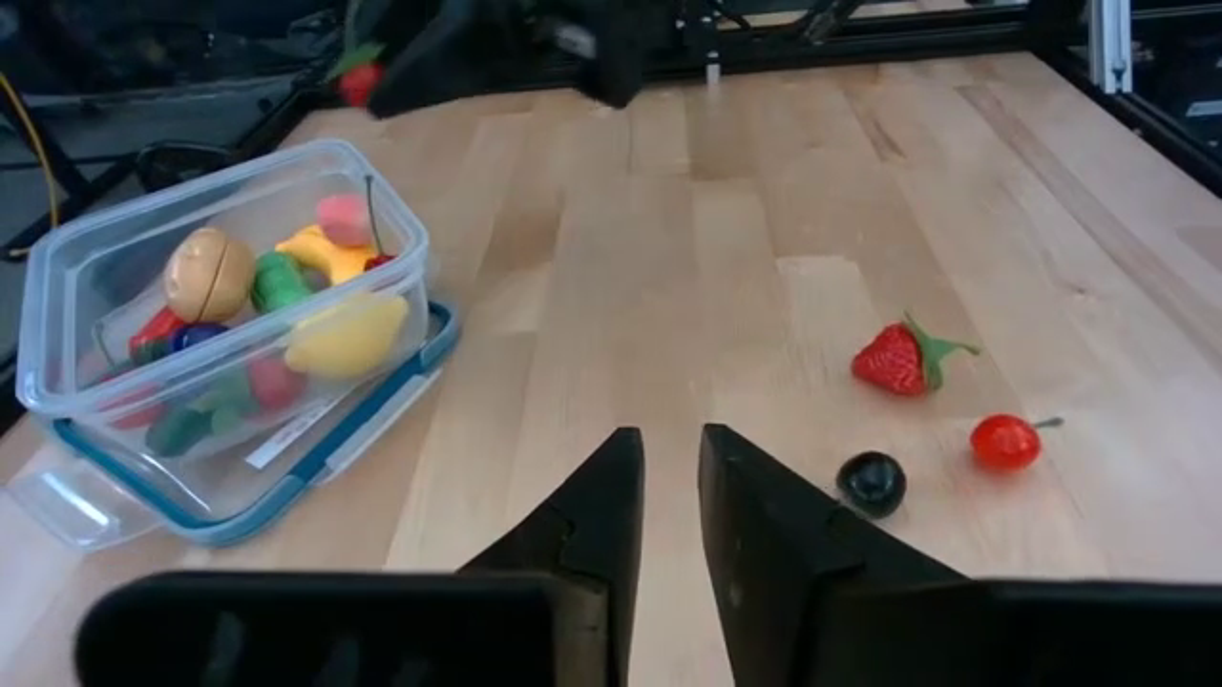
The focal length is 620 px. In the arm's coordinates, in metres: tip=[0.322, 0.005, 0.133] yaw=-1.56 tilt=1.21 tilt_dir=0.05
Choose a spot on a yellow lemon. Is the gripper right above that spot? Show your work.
Yellow lemon: at (348, 333)
Spot straight below the gripper: below the picture
Error right in the picture: about -0.146 m
Error up in the picture: about 0.154 m
Picture right, in the arm's axes = (cos(yaw), sin(yaw)) = (cos(-1.56), sin(-1.56)) = (0.011, -1.000)
Picture up, in the arm's axes = (-sin(yaw), cos(yaw)) = (1.000, 0.011)
Move = error right * picture right + error up * picture up = -0.146 * (0.011, -1.000) + 0.154 * (1.000, 0.011) = (0.152, 0.148) m
Target = tip + move = (0.322, 0.005) + (0.152, 0.148) = (0.474, 0.153) m
Length of the move = sqrt(0.152^2 + 0.148^2) = 0.212 m
Lined up (within 0.02 m)? 0.212 >= 0.02, so no
